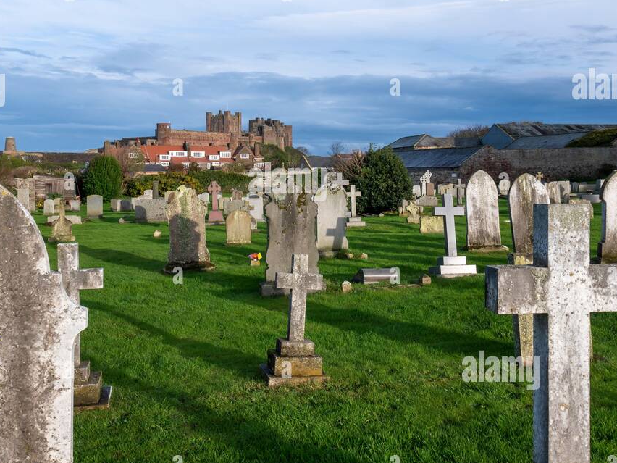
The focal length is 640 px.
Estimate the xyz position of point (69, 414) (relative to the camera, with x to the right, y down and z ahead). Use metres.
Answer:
(-1.10, 0.84, 2.95)

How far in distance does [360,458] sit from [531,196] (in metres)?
10.4

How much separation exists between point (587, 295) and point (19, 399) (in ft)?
9.60

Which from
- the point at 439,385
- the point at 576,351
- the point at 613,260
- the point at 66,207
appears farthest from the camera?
the point at 66,207

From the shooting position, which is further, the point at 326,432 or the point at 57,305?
the point at 326,432

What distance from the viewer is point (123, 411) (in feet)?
18.7

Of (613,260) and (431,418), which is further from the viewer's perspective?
(613,260)

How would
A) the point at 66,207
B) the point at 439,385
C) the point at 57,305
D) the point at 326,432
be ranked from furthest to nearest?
the point at 66,207
the point at 439,385
the point at 326,432
the point at 57,305

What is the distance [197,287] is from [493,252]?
7.16 m

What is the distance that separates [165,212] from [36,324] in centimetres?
2308

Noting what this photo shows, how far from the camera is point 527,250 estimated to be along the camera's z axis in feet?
42.5

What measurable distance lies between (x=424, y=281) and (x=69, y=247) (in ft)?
22.0

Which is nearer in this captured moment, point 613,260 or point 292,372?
point 292,372

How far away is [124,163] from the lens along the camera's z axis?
48.3 metres

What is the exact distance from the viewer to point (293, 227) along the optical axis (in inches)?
465

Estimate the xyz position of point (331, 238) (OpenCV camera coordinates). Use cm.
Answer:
(53, 17, 1511)

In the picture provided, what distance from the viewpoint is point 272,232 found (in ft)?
38.7

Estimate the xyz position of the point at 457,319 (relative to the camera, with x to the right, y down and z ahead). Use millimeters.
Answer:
(1998, 1177, 8758)

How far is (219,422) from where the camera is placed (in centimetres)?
543

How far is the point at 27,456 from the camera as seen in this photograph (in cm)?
292

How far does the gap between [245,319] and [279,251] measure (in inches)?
109

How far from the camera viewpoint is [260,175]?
37.7 metres

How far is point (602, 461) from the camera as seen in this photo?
4.48 meters
